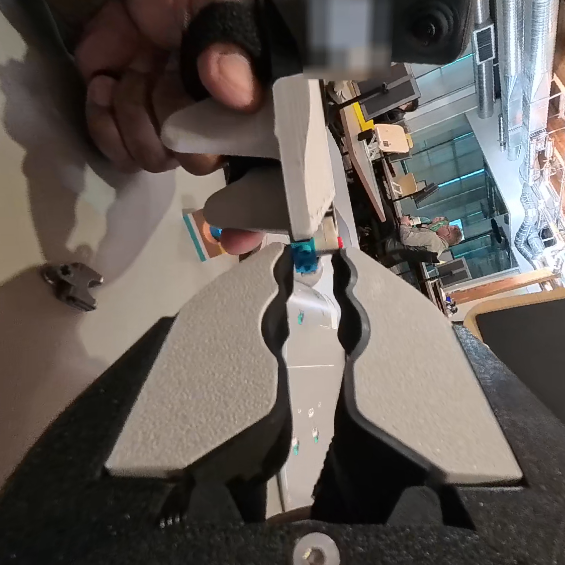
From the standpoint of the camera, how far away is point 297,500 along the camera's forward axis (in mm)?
292

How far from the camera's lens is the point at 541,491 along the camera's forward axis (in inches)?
2.33

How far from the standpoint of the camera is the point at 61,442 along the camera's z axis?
0.071 meters

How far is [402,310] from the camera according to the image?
97 mm

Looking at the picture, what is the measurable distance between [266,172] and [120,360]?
131 mm

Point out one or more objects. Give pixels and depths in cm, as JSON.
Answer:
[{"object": "teal brick", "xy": [304, 258], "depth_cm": 14.2}]

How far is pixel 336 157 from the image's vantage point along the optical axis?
887 mm

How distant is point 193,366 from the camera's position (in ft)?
0.274

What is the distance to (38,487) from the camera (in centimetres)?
6.4

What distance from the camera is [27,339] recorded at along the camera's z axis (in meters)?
0.156

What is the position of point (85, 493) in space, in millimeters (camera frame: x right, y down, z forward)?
(-29, 31, 63)

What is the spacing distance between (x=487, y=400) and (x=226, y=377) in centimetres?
5.0

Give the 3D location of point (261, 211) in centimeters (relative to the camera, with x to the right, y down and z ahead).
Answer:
(-0.9, -3.2, 18.4)

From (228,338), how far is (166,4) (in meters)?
0.163
